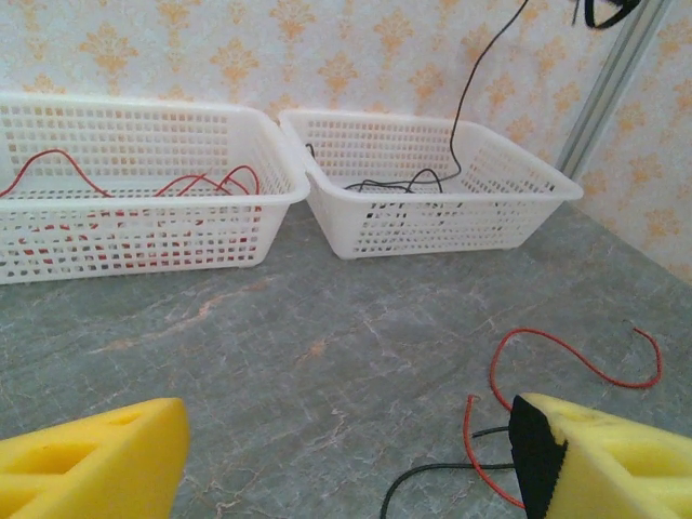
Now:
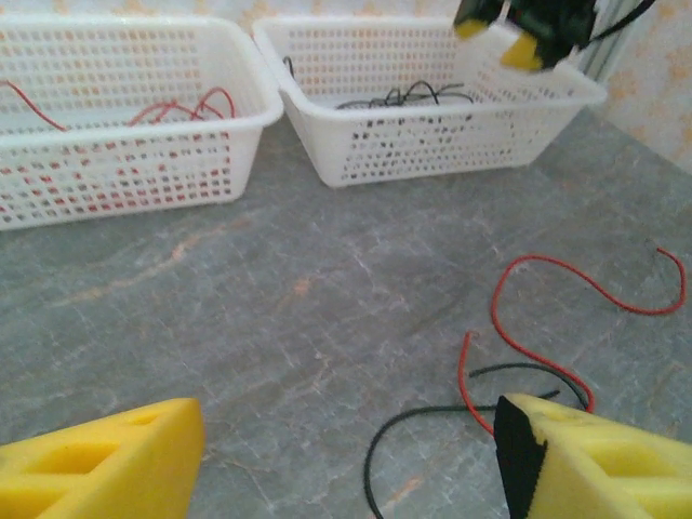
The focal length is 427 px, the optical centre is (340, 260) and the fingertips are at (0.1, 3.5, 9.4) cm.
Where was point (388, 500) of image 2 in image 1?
out of view
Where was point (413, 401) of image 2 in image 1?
[423, 458]
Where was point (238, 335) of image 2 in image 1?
[260, 389]
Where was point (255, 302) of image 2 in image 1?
[275, 359]
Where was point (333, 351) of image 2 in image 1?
[348, 408]
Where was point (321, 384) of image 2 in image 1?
[338, 438]
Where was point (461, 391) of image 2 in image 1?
[466, 450]
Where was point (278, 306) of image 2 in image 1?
[296, 364]
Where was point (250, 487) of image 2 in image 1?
out of view
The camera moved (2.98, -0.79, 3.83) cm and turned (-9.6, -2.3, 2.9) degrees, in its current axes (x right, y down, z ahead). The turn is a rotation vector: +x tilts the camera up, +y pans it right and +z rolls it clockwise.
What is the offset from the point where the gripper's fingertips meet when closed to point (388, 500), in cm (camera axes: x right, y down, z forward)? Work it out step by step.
Same point in image 1: out of view, so can't triangulate
Depth by eye ≈ 24.6 cm
Right of the camera ≈ 2.8 cm
Down from the camera ≈ 14.0 cm
From the fingertips = (right, down, depth) - fingertips = (2.8, 14.0, 24.6) - (0.1, 3.5, 9.4) = (2.7, 10.5, 15.2) cm
Would the fingertips close on that exact spot? no
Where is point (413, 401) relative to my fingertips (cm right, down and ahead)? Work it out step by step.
Same point in image 1: (423, 458)
Lens distortion: small
Without the rotation = (423, 458) rotated by (9.6, 2.3, -2.9) degrees = (443, 373)
Disparity in x = 443 - 413 = 30 px
Pixels from centre = 443 - 340 = 103 px
Depth = (focal length × move right - pixels from centre × move ahead) / disparity = (427 × 2.98 - 103 × 3.83) / 30 = (1272.46 - 394.49) / 30 = 877.97 / 30 = 29.3 cm
Right of the camera = (x - centre x) × depth / focal length = (413 - 340) × 29.3 / 427 = 5.0 cm
Down from the camera = (y - centre y) × depth / focal length = (401 - 260) × 29.3 / 427 = 9.7 cm
From the fingertips = (right, down, depth) - fingertips = (5.0, 9.7, 29.3) - (0.1, 3.5, 9.4) = (4.9, 6.2, 19.9) cm
Would the fingertips close on that exact spot? no
